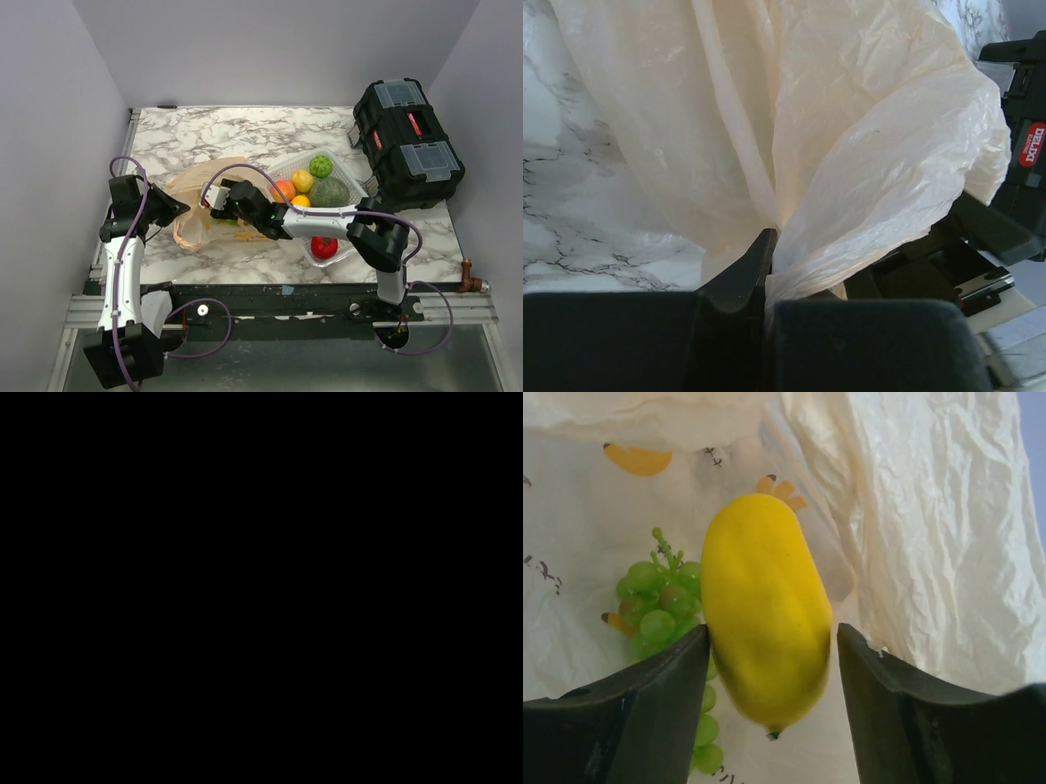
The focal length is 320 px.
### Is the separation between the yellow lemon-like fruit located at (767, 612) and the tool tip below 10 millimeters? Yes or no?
No.

